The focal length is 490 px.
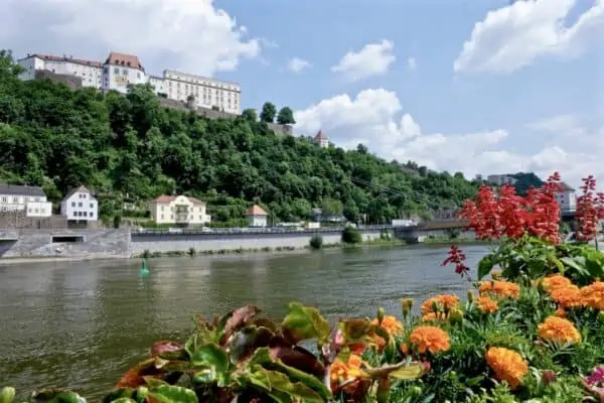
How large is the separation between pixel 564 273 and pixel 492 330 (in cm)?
200

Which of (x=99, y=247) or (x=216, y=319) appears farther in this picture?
(x=99, y=247)

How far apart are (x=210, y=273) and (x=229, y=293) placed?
11111 millimetres

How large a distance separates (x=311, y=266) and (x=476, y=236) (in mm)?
32163

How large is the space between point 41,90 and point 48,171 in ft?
63.7

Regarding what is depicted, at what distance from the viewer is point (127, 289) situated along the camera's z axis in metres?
23.7

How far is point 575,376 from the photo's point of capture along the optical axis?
2299 mm

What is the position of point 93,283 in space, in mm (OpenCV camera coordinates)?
(-11397, 4476, 26734)

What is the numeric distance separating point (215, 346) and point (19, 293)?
982 inches

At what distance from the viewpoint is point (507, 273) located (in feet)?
13.9

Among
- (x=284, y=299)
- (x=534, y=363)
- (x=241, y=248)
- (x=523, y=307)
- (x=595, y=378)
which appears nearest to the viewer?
(x=595, y=378)

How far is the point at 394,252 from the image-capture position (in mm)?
55281

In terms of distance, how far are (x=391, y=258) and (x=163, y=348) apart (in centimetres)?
4347

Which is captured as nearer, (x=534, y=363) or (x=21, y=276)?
(x=534, y=363)

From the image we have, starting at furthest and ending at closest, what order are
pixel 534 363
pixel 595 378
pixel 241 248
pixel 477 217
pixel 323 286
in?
pixel 241 248, pixel 323 286, pixel 477 217, pixel 534 363, pixel 595 378

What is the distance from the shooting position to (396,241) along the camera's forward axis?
7650 cm

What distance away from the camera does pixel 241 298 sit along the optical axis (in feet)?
64.1

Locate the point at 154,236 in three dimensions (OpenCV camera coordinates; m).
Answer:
(-15.79, 3.72, 52.47)

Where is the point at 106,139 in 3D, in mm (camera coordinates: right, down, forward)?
(-31593, -9990, 79062)

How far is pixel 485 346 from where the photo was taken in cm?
233

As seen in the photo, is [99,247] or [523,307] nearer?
[523,307]

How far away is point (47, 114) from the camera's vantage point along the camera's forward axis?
76.4 m

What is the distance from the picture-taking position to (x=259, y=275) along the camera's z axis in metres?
29.9
